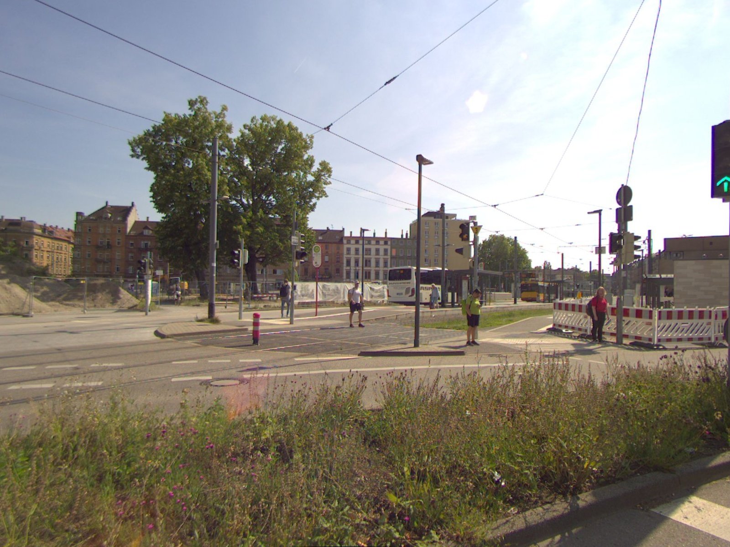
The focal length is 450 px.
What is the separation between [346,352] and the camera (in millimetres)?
10084

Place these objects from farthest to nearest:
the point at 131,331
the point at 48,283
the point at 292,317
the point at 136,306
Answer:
the point at 48,283
the point at 136,306
the point at 292,317
the point at 131,331

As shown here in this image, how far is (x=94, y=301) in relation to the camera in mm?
33061

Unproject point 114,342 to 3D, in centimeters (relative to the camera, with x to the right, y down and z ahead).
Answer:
(-630, 167, 1102)

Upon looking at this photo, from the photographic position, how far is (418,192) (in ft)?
37.2

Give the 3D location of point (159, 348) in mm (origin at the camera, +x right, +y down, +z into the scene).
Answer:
(-4821, 1682, 10319)

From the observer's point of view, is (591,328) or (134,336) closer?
(134,336)

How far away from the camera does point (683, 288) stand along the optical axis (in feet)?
68.4

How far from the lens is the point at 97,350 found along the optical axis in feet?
31.9

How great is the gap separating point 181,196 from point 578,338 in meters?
38.1

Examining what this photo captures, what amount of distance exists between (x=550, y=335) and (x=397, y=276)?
2240cm

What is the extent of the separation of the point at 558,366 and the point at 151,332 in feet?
37.3

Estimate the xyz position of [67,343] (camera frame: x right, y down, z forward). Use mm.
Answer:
(-7369, 1656, 10794)

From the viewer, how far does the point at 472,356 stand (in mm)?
9805

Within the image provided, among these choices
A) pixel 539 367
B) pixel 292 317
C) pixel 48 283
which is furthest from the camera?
pixel 48 283

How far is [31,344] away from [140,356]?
3524 millimetres

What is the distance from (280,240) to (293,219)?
14.8 feet

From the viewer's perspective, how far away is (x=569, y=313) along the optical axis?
59.1 feet

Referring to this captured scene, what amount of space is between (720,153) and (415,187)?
21.7 ft

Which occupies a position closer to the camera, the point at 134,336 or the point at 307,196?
the point at 134,336

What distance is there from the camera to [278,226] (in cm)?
5039

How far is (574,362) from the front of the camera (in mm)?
9066
